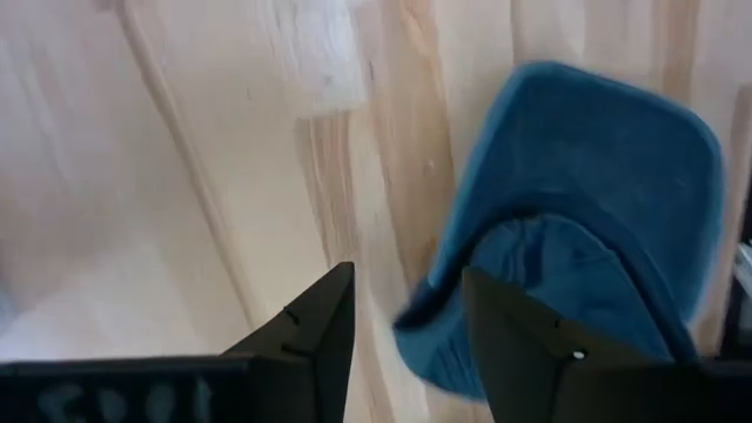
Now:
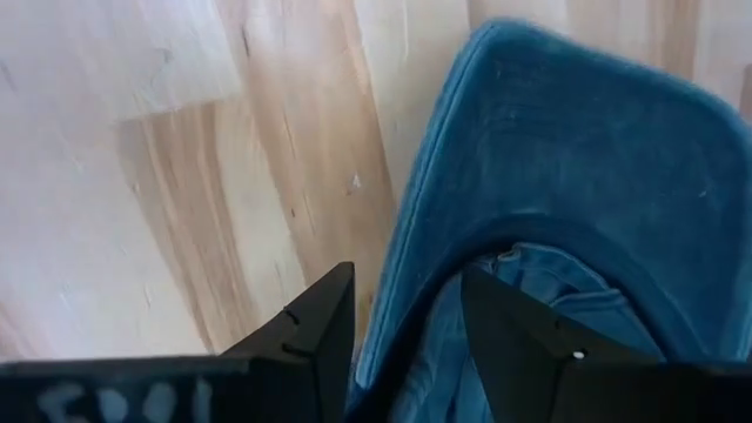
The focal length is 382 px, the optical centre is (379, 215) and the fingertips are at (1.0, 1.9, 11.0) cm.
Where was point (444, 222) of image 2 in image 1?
[487, 196]
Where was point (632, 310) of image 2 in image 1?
[622, 266]
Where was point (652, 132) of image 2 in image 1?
[646, 139]
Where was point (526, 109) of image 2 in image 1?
[551, 118]
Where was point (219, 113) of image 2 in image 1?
[351, 117]
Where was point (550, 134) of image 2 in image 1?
[568, 136]
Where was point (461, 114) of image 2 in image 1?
[503, 125]
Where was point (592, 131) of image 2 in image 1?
[600, 136]
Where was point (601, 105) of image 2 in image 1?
[607, 118]
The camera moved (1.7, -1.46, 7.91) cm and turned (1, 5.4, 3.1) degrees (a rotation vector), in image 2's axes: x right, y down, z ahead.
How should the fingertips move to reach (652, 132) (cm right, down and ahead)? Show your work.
In image 1: (646, 139)
Lens distortion: small
Without the rotation = (646, 139) rotated by (-1, -5.4, -3.1) degrees = (591, 138)
Shift in x = 591 - 652 = -61 px
Pixels from centre = 591 - 379 = 212 px
Depth = (focal length * move right - pixels from centre * move ahead) / shift = (382 * 1.7 - 212 * 7.91) / (-61) = (649.4 - 1676.92) / (-61) = -1027.52 / (-61) = 16.8 cm
Right of the camera ~ 12.2 cm
Down from the camera ~ -3.7 cm
From the fingertips = (right, down, depth) - fingertips = (12.2, -3.7, 16.8) - (1.0, 1.9, 11.0) = (11.2, -5.6, 5.8) cm
Would closing now pinch that exact spot? no
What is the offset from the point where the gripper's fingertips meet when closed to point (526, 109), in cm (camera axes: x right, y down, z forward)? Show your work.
In image 1: (551, 118)
Lens distortion: small
Without the rotation = (551, 118) rotated by (-1, -5.4, -3.1) degrees = (504, 121)
Shift in x = 504 - 526 = -22 px
Pixels from centre = 504 - 379 = 125 px
Depth = (focal length * move right - pixels from centre * move ahead) / shift = (382 * 1.7 - 125 * 7.91) / (-22) = (649.4 - 988.75) / (-22) = -339.35 / (-22) = 15.4 cm
Right of the camera = (x - centre x) * depth / focal length = (526 - 379) * 15.4 / 382 = 5.9 cm
Down from the camera = (y - centre y) * depth / focal length = (109 - 215) * 15.4 / 382 = -4.3 cm
From the fingertips = (right, down, depth) - fingertips = (5.9, -4.3, 15.4) - (1.0, 1.9, 11.0) = (4.9, -6.2, 4.4) cm
Would closing now pinch that exact spot? no
